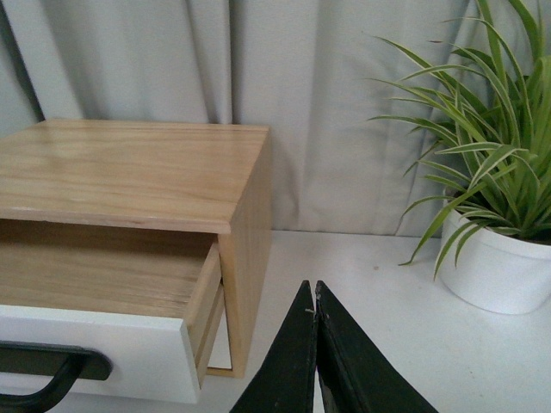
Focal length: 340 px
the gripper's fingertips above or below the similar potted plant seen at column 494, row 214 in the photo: below
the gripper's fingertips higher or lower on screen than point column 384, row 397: higher
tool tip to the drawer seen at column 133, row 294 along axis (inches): 6
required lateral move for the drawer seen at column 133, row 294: left
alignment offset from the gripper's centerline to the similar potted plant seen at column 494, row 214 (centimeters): right: 25, then down: 14
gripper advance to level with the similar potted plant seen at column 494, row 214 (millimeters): 277
